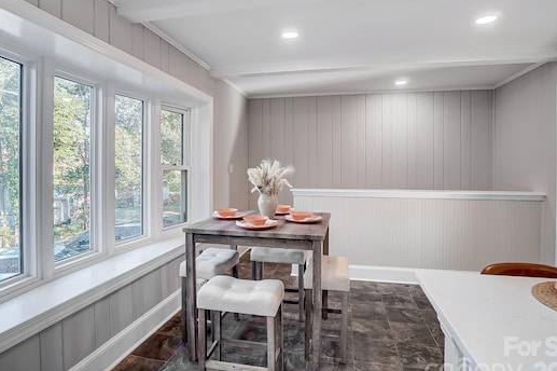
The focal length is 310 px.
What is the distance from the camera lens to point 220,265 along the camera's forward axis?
2.27 meters

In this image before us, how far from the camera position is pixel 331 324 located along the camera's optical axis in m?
2.63

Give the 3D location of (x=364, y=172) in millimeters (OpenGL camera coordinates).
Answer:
(1306, 213, -4809)

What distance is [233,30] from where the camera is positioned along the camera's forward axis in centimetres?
252

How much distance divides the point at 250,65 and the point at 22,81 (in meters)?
2.14

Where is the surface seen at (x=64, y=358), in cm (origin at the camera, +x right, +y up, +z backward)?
(-118, -95, -174)

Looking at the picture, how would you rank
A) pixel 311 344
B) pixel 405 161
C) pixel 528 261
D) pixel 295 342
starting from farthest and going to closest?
pixel 405 161
pixel 528 261
pixel 295 342
pixel 311 344

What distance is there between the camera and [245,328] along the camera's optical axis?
254 cm

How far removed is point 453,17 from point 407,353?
245cm

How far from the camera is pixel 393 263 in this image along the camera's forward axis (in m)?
3.62

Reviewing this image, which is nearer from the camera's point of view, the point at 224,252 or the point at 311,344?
the point at 311,344

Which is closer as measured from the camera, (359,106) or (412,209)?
(412,209)

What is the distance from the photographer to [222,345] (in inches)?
85.3

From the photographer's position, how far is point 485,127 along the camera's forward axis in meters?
4.44

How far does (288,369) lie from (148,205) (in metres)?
1.83

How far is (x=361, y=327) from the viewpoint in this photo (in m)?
2.60

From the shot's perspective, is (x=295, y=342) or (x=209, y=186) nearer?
(x=295, y=342)

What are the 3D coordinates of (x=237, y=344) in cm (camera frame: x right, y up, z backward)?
(-25, -96, -194)

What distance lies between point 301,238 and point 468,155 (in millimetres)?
3792

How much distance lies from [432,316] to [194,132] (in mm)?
2918

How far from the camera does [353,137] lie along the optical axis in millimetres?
4780

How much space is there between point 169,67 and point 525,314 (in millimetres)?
2754

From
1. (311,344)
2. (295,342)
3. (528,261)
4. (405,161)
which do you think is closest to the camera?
(311,344)
